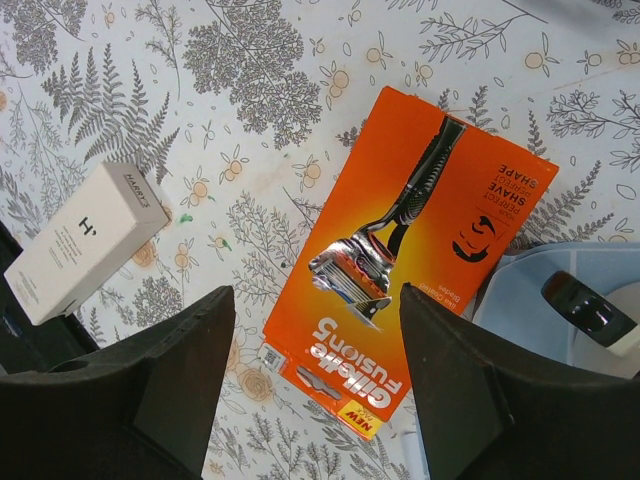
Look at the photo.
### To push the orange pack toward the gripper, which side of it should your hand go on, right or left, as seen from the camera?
Right

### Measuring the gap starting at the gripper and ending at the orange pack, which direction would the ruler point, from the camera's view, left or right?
Right

